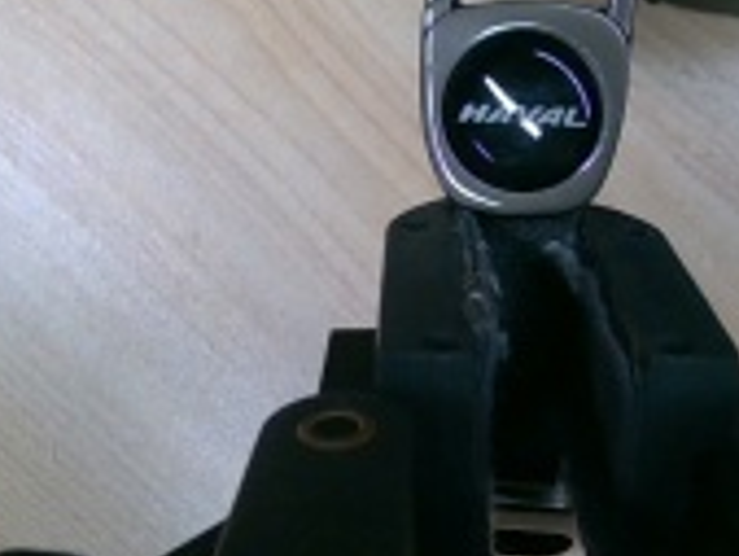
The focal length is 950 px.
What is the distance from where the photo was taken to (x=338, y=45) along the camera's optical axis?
190mm

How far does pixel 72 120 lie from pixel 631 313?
145mm

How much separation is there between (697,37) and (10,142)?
13.9 cm

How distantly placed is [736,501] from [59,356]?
0.159 metres

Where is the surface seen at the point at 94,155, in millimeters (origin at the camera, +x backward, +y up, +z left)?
(-196, 25, 55)

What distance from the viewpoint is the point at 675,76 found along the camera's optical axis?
183 millimetres

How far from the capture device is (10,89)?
19.7 centimetres

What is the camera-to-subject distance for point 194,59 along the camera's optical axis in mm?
193

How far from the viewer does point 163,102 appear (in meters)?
0.194

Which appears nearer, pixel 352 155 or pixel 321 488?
pixel 321 488

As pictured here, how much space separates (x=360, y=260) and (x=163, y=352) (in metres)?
0.044

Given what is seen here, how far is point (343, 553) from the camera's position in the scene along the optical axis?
2.41 inches

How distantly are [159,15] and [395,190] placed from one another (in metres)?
0.059

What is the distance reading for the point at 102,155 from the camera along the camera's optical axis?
0.196 metres

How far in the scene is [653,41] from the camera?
0.183 m

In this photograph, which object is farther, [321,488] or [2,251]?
[2,251]

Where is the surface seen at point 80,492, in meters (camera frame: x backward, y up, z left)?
(-0.200, -0.044, 0.058)

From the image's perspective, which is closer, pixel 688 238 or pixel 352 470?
pixel 352 470

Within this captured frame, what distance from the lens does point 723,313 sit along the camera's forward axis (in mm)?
186

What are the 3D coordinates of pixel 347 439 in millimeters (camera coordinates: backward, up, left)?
(-73, -12, 1)

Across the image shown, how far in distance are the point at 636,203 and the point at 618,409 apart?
11.5 centimetres
